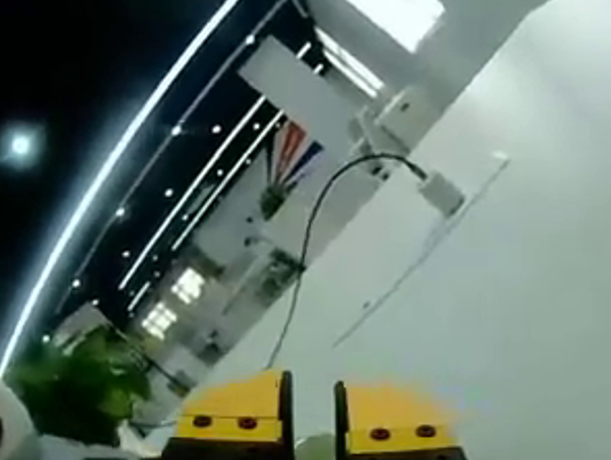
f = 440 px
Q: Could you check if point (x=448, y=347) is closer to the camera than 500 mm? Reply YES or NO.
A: YES.
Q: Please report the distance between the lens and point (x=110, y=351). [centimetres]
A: It's roughly 61.7 cm from the lens.
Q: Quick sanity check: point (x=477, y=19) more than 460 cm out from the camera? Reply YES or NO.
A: NO.
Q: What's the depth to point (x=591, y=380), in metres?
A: 0.160 m from the camera.
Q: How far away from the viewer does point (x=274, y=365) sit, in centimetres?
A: About 71.3 cm.
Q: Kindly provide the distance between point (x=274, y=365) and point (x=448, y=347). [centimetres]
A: Roughly 46.3 cm in a straight line.
